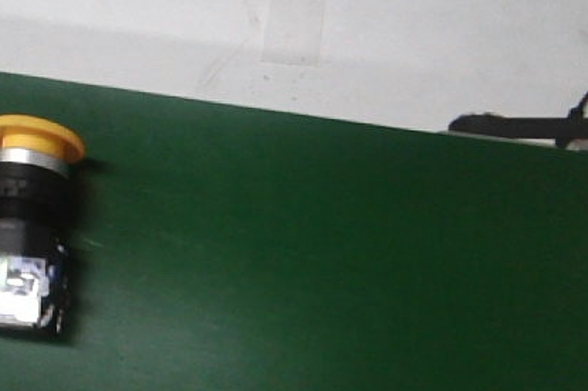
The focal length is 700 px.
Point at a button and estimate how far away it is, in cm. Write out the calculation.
Pixel: (16, 225)
Opposite edges: (1, 328), (24, 115)
Size in pixels = √((24 - 1)² + (328 - 115)²) = 214 px
True size ≈ 7.7 cm
Depth = focal length · true size / size in pixels = 700 · 7.7 / 214 = 25.2 cm
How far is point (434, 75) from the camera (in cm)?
36.4
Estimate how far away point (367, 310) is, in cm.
26.4
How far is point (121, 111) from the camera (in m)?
0.293
